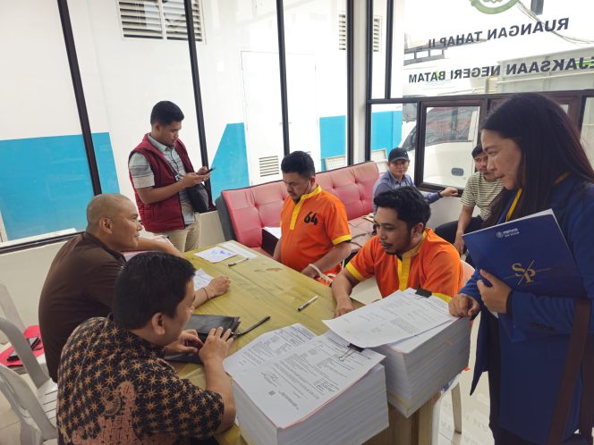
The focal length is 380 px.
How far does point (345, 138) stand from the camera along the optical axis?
185 inches

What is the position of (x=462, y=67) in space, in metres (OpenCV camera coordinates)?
(1.65, -1.55, 3.77)

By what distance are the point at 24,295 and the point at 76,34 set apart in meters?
1.97

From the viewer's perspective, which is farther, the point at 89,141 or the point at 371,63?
the point at 371,63

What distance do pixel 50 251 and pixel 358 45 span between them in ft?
12.5

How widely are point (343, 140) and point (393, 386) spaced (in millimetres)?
4070

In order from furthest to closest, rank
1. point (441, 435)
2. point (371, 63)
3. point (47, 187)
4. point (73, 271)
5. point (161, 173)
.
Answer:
point (371, 63) → point (47, 187) → point (161, 173) → point (441, 435) → point (73, 271)

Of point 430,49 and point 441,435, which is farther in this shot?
point 430,49

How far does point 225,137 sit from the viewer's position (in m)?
3.69

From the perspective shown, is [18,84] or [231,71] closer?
[18,84]

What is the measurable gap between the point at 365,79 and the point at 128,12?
2666 mm

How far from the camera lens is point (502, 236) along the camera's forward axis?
899 mm

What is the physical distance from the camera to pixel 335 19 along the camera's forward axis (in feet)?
14.0

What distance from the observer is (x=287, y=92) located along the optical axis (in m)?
4.00

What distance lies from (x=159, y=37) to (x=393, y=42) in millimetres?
2611

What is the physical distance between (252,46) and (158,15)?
90 cm

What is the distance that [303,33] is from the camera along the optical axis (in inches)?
157

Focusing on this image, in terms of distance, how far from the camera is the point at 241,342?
1.23m

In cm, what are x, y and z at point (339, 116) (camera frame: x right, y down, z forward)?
(51, -128, 457)

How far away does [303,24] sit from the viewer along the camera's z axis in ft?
13.0

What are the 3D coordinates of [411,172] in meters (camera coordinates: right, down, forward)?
(1.33, -0.59, 4.41)

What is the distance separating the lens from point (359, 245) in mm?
3148

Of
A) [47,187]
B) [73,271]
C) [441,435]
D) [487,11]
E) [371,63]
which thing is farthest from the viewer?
[371,63]
